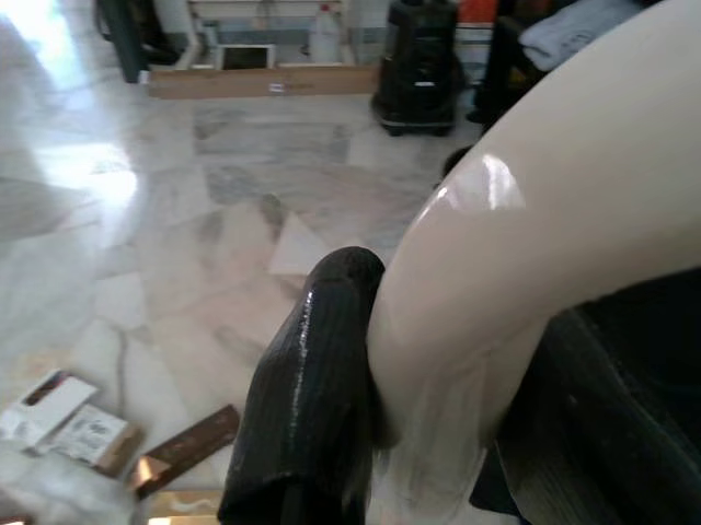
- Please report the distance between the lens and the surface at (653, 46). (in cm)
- The camera is 6.2 centimetres from the surface at (653, 46).
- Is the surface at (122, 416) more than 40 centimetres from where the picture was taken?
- Yes.
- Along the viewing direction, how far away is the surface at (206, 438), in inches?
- Roughly 29.9 inches.
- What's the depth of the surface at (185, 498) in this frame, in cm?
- Maybe 72.8 centimetres.
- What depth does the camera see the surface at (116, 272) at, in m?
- It's about 1.074 metres away.
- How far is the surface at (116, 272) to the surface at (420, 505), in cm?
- About 114.7 centimetres.
